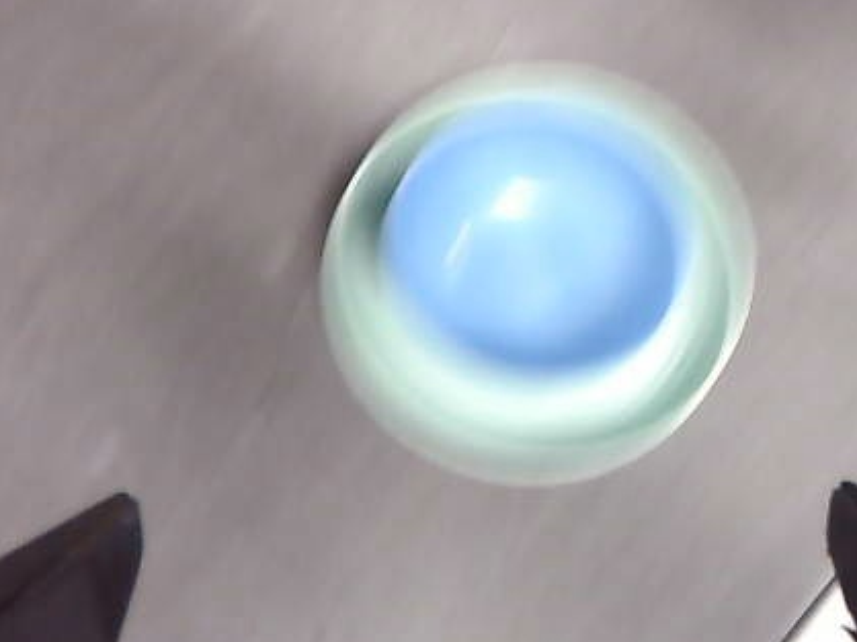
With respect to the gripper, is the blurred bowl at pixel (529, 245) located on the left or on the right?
Right, judging by the image.

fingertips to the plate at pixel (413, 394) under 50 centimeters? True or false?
True.

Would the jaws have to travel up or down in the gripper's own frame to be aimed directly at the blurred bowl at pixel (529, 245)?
You'd move down.

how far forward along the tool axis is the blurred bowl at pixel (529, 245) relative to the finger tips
Something like 346 millimeters.

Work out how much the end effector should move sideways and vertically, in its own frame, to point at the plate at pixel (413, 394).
Move 38 millimeters to the left and 134 millimeters down.

